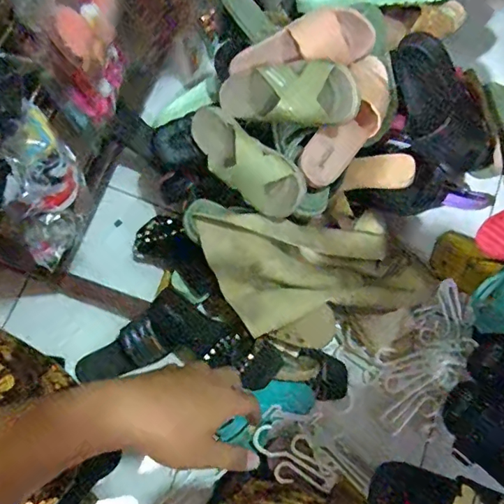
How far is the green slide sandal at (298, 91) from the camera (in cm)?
67.7
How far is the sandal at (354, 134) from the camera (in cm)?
68.7
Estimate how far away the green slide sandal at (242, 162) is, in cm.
69.5
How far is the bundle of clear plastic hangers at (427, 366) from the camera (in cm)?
86.6
